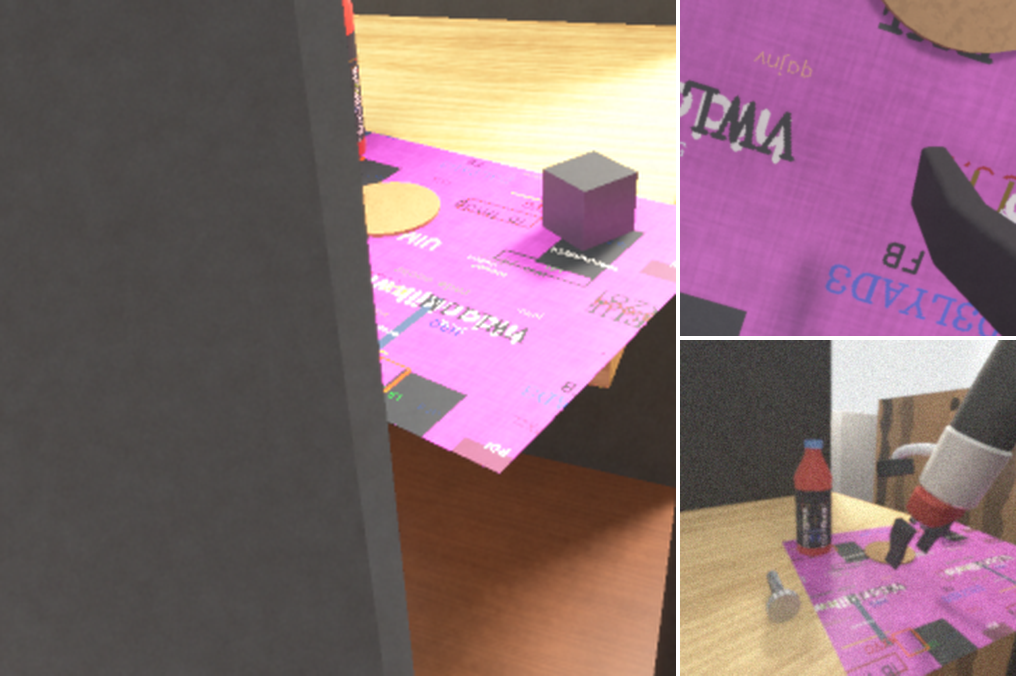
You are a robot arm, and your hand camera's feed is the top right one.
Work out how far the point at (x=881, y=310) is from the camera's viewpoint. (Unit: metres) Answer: 0.18
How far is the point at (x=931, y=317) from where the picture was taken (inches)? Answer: 7
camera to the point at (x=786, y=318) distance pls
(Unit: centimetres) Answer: 18
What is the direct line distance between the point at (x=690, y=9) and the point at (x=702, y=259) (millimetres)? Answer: 99
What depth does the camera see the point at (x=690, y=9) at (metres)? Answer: 0.14
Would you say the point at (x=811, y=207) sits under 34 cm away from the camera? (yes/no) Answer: Yes.
